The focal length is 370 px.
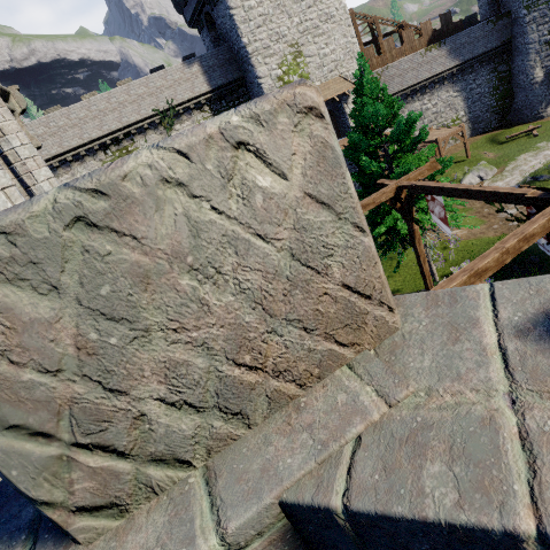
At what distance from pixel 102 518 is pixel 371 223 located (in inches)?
693

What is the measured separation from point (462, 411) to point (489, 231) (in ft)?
77.1

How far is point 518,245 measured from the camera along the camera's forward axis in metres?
6.90

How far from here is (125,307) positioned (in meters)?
1.09

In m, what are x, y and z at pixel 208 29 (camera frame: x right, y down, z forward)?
(-5.79, -21.62, 31.40)

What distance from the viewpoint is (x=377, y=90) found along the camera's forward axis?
14363 mm

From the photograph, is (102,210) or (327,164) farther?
(327,164)

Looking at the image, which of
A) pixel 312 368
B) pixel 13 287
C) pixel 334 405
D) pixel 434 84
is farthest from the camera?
pixel 434 84

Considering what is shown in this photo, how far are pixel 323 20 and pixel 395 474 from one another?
34.8 m

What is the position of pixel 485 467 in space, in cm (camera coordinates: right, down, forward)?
(53, 49, 93)

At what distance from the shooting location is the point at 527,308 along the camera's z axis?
1283 mm

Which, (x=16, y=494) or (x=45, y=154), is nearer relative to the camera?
(x=16, y=494)

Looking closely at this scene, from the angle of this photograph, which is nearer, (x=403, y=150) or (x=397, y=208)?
(x=397, y=208)

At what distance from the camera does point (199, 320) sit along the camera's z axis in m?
1.17

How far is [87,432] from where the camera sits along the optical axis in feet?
3.78

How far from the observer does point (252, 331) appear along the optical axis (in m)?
1.25

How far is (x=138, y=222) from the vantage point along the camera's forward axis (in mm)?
1031

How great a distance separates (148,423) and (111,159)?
3177 cm

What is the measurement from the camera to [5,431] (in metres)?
1.07

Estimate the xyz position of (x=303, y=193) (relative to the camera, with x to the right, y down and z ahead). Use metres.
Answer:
(0.10, -0.27, 1.17)

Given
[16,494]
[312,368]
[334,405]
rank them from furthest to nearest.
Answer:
[16,494] > [312,368] > [334,405]

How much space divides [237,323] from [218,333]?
0.22ft

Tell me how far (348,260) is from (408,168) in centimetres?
1364
